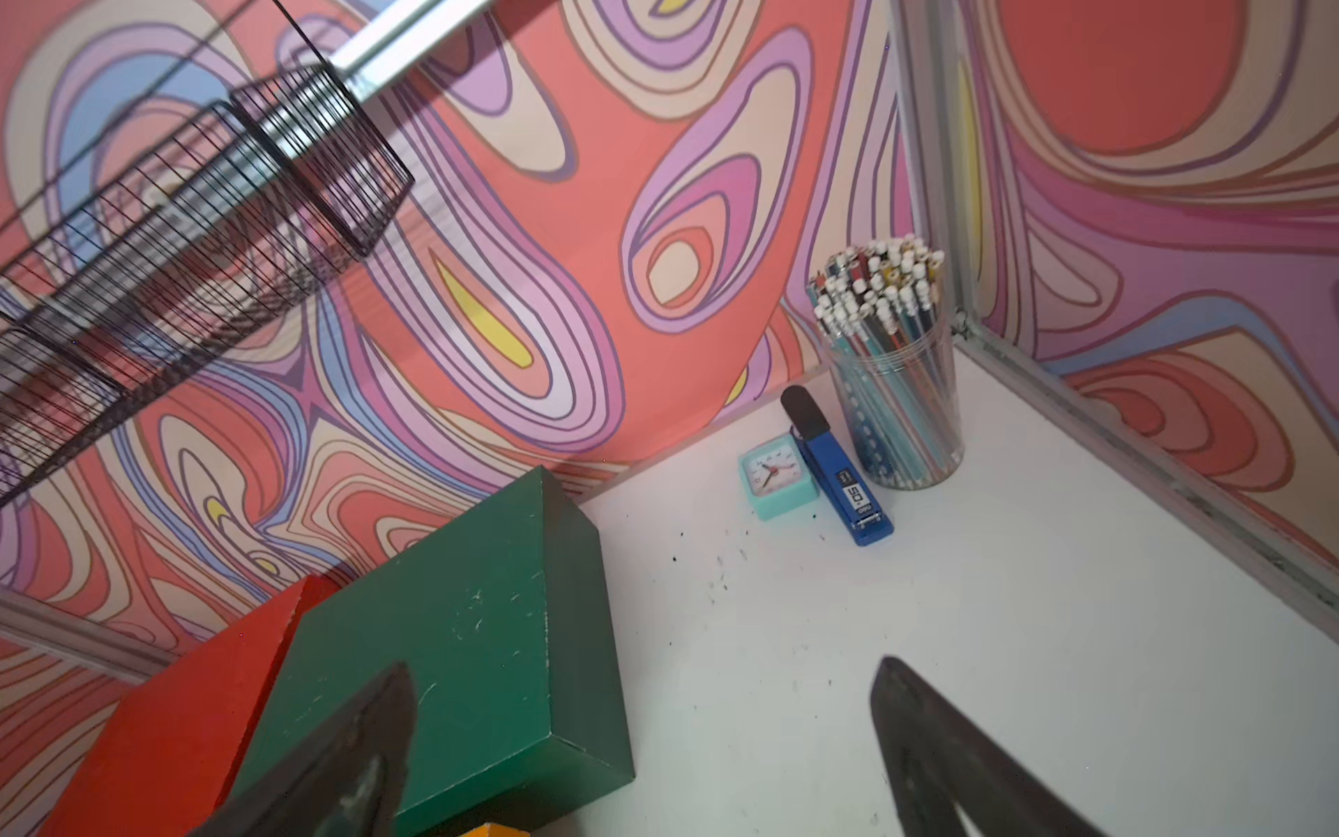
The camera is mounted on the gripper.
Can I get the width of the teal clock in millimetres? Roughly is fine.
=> 63
